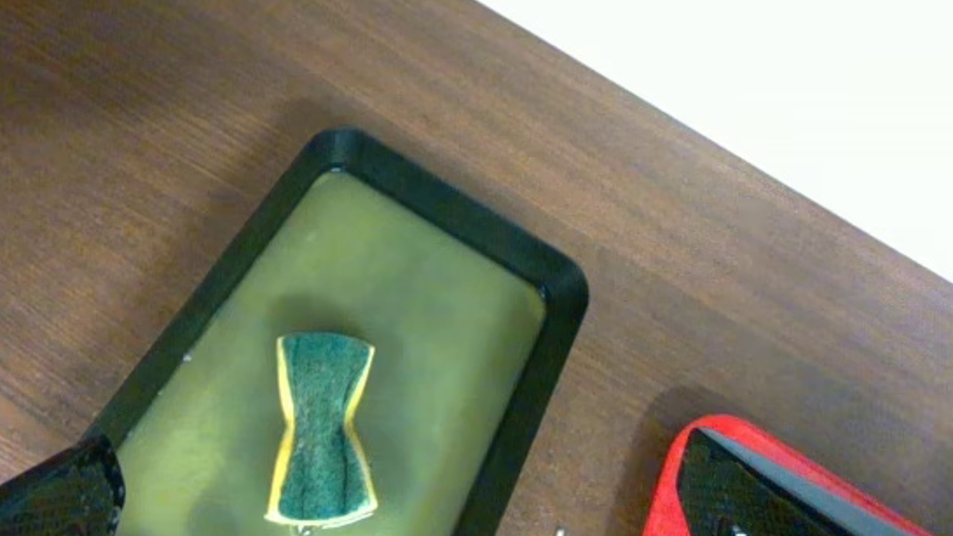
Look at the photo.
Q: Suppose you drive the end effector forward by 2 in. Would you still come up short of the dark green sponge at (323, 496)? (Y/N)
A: Y
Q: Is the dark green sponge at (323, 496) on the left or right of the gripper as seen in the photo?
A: left
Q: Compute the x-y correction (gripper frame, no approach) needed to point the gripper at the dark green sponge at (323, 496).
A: 1.5 in to the left, then 5.9 in down
